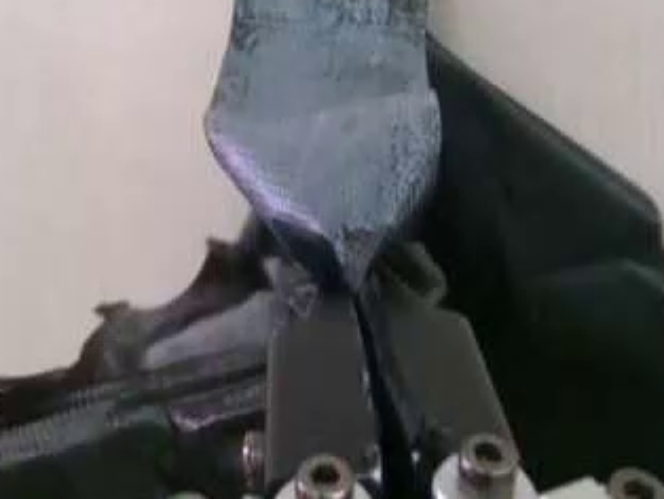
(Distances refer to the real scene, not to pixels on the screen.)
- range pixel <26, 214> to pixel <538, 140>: 403 mm
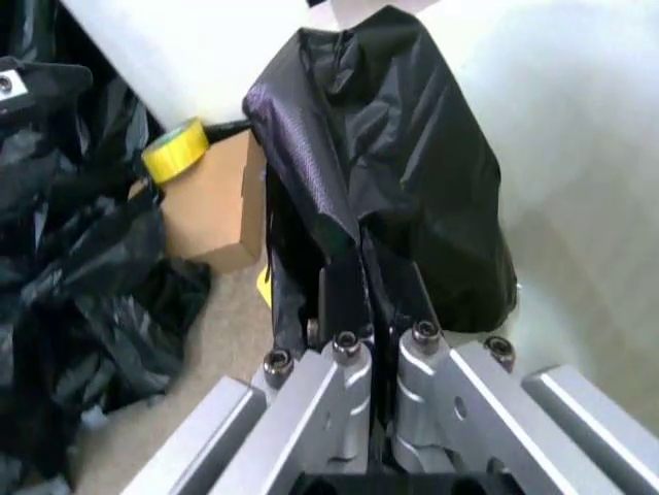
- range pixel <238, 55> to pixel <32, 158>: 372 mm
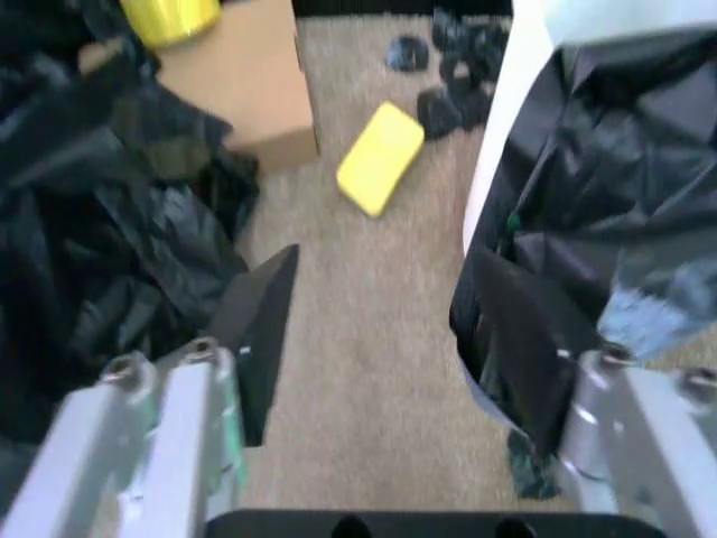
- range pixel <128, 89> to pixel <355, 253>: 330 mm
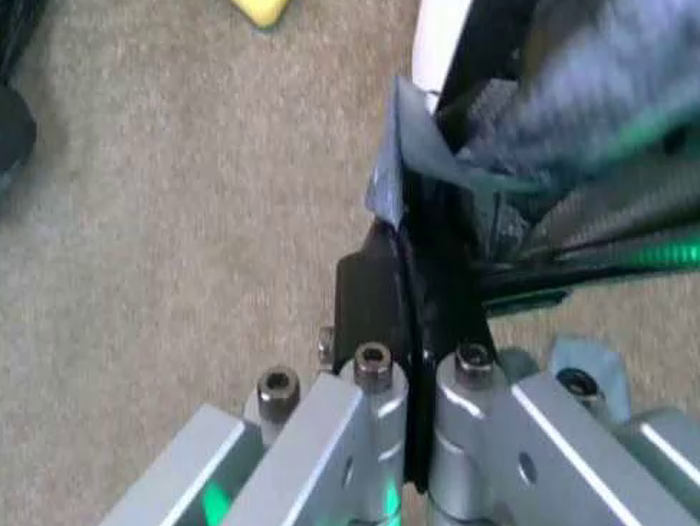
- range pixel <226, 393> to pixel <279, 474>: 262 mm
